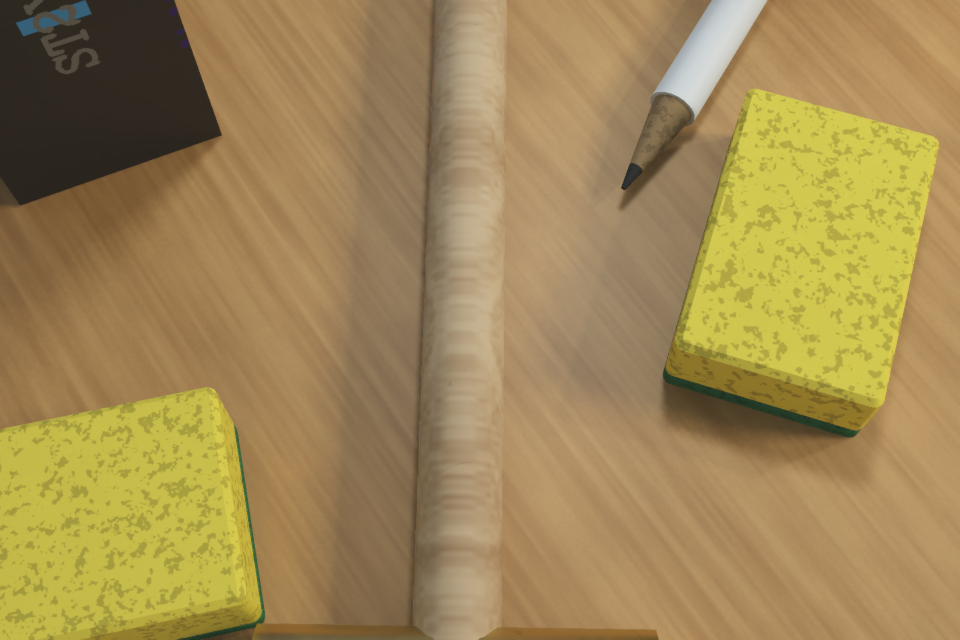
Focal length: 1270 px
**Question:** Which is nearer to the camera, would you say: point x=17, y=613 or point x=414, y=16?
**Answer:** point x=17, y=613

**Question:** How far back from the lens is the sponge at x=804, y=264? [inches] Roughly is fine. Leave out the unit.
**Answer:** 15

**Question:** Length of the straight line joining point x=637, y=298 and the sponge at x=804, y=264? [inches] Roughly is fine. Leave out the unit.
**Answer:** 2

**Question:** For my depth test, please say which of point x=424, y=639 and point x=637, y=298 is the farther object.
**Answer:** point x=637, y=298

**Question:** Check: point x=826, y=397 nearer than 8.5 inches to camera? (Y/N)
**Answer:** N

